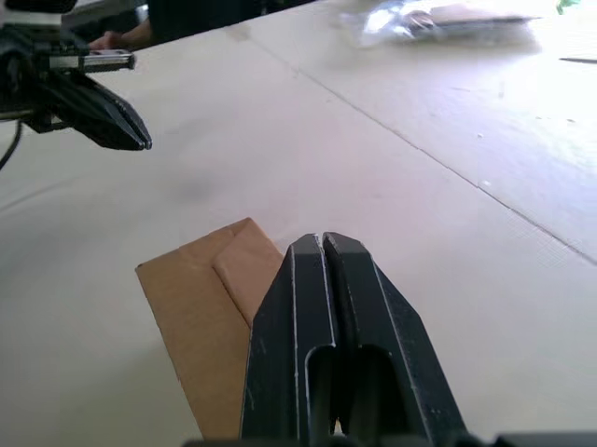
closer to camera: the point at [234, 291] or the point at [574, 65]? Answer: The point at [234, 291].
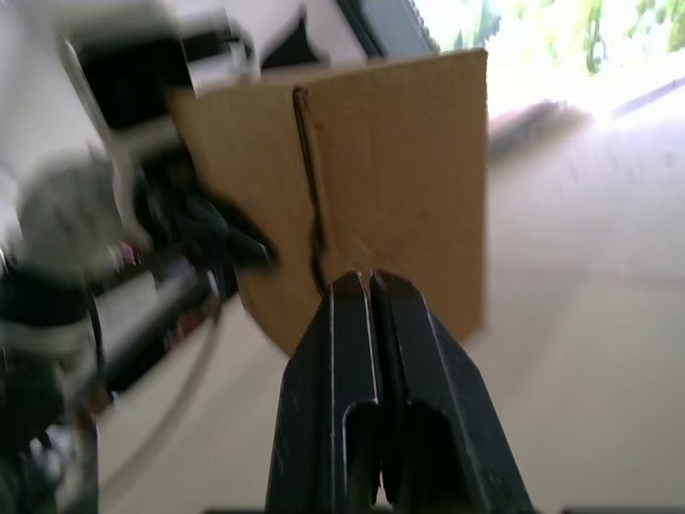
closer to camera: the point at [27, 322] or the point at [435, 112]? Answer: The point at [435, 112].
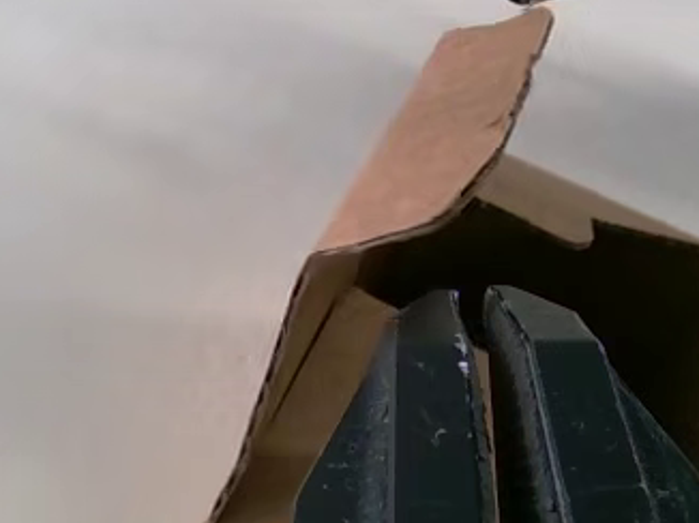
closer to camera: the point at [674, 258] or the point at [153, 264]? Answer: The point at [674, 258].
